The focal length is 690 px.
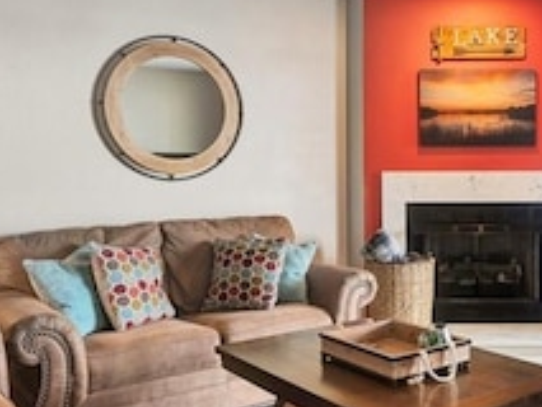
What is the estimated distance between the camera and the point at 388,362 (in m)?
2.12

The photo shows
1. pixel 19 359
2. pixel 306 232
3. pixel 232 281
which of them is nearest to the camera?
pixel 19 359

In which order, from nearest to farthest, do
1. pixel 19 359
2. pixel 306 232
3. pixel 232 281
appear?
pixel 19 359, pixel 232 281, pixel 306 232

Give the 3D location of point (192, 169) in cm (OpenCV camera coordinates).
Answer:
(-40, -20, 430)

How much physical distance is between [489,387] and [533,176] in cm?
248

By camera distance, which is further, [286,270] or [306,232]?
[306,232]

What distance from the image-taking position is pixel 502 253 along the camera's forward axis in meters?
4.37

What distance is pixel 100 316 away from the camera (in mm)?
3527

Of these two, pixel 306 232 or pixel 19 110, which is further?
pixel 306 232

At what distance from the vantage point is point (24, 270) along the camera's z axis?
12.1ft

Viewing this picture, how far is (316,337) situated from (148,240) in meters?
1.50

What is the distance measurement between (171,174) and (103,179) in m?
0.35

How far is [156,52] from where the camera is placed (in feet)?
13.7

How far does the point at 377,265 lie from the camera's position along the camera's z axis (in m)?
4.05

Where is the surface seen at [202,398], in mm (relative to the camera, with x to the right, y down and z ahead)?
(-263, 875, 3385)

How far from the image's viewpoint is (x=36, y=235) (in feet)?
12.8

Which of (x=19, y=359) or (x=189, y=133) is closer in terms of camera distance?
(x=19, y=359)

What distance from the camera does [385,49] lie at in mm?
4459

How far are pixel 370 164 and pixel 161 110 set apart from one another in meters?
1.28

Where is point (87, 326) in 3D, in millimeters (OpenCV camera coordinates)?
(-740, 538, 3444)

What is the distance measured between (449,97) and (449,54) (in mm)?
277

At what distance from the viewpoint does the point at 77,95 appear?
406cm

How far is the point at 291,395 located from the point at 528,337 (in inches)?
88.7
